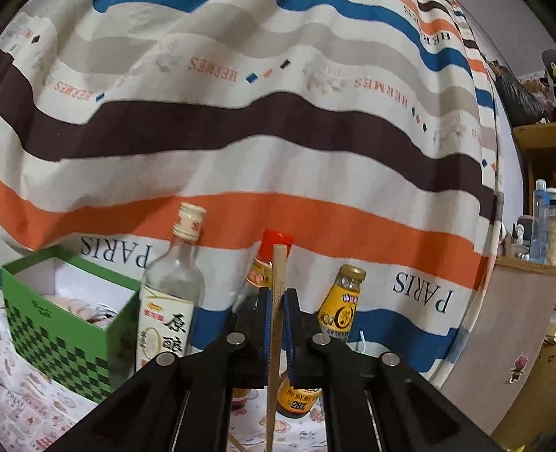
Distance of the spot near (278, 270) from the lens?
118 mm
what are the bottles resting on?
a floral-patterned cloth
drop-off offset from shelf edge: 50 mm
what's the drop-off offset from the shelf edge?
The drop-off offset from the shelf edge is 50 mm.
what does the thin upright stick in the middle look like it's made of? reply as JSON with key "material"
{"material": "wood"}
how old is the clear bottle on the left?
Can't tell the bottle's age from a photo.
